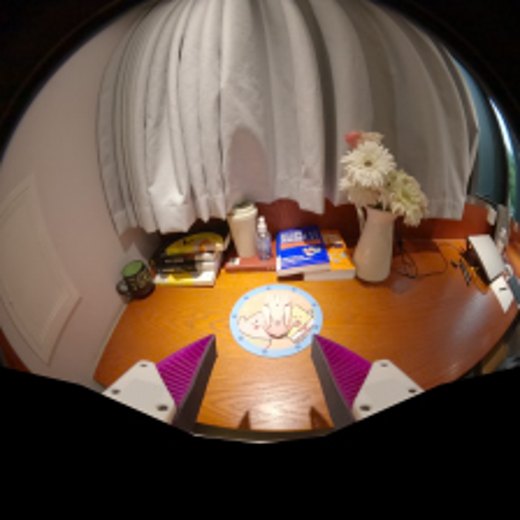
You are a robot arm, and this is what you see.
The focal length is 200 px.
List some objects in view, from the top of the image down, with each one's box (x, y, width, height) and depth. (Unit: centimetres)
- pink flower: [344, 130, 18, 19]; 34.7 cm
- white flower: [341, 142, 56, 46]; 33.4 cm
- white flower: [383, 169, 44, 56]; 34.2 cm
- beige tumbler: [228, 202, 30, 56]; 54.8 cm
- white vase: [353, 207, 44, 76]; 48.2 cm
- clear pump bottle: [258, 216, 14, 44]; 56.4 cm
- blue and orange book: [276, 225, 54, 51]; 59.1 cm
- black cable: [392, 234, 56, 45]; 54.2 cm
- red book: [223, 241, 53, 33]; 62.5 cm
- black book: [153, 253, 70, 21]; 61.0 cm
- green mug: [116, 260, 40, 39]; 52.5 cm
- round blue placemat: [230, 283, 93, 75]; 43.5 cm

